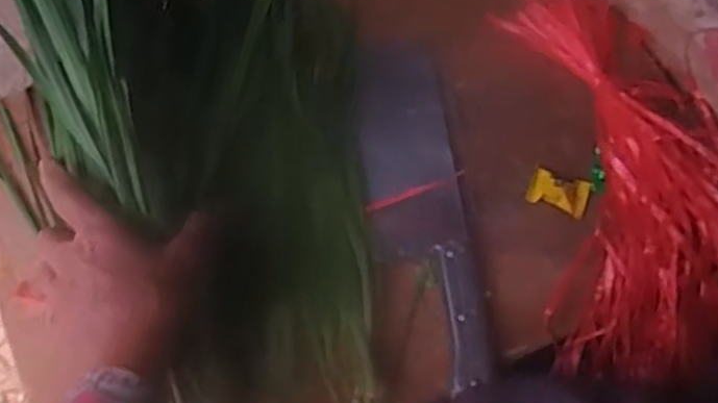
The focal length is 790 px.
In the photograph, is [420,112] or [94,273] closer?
[94,273]

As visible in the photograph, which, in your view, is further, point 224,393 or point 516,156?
point 516,156

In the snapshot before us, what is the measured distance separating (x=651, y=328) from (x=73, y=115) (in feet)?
1.31

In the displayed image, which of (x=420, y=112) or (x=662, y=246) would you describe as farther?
(x=420, y=112)

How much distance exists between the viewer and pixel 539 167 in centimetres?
57.9

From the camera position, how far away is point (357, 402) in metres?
0.51

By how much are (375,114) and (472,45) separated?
0.325 feet

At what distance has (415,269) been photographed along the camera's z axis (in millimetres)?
546

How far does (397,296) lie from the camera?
53.7 centimetres

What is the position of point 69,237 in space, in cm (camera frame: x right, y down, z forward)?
(-16.9, 2.1, 46.1)

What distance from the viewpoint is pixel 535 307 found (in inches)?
21.04

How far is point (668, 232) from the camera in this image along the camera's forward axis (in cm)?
53.0

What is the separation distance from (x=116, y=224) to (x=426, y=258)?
21.0 cm

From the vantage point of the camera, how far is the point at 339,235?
54.4cm

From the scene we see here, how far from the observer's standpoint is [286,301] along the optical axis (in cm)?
52.9

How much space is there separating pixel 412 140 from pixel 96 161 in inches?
8.88

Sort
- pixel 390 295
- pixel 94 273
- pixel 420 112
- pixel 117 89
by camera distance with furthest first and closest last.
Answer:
pixel 420 112 > pixel 390 295 > pixel 117 89 > pixel 94 273

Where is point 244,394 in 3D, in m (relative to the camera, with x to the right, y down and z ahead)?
(-0.074, 0.125, 0.514)

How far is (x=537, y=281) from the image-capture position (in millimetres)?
542

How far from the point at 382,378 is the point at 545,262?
0.14 m

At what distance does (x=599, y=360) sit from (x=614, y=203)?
0.11 m

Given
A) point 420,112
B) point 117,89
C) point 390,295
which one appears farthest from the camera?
point 420,112

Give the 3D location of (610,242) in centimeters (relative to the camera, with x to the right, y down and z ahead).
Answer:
(17.0, 2.7, 53.3)
